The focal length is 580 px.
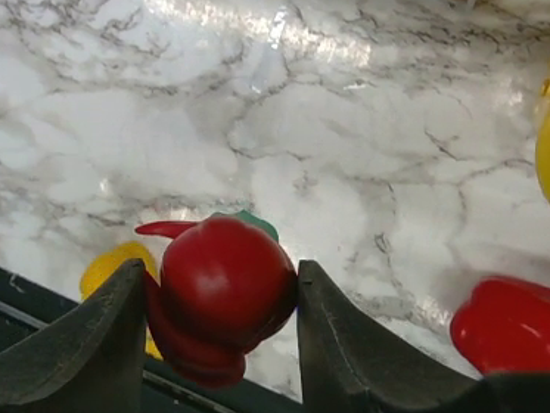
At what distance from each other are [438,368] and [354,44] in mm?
306

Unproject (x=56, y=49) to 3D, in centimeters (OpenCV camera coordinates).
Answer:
(-15.7, -11.3, 40.6)

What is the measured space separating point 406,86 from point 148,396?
28.4cm

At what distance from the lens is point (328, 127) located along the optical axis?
14.55 inches

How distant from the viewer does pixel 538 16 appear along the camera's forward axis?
1.095 ft

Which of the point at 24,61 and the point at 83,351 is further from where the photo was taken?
the point at 24,61

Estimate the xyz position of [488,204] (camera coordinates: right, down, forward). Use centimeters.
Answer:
(12.8, -0.1, 35.4)

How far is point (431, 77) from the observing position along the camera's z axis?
0.35 metres

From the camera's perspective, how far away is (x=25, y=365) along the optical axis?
0.08m

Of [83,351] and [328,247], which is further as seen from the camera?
[328,247]

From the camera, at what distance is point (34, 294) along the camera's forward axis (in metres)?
0.44

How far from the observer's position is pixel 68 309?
43.3 cm

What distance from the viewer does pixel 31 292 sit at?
0.44 m

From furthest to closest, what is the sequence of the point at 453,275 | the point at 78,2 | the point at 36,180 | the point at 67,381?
the point at 36,180 → the point at 78,2 → the point at 453,275 → the point at 67,381

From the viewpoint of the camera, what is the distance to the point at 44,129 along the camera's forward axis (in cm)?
41.6

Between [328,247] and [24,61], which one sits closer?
[328,247]

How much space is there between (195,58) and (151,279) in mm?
272

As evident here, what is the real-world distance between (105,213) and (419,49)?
240 mm

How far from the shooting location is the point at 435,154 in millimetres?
357

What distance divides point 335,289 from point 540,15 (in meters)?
0.28

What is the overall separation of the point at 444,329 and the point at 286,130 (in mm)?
160

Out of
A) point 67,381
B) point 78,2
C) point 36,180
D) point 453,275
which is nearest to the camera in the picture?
point 67,381

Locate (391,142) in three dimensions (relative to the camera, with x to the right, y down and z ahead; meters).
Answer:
(0.072, -0.040, 0.362)
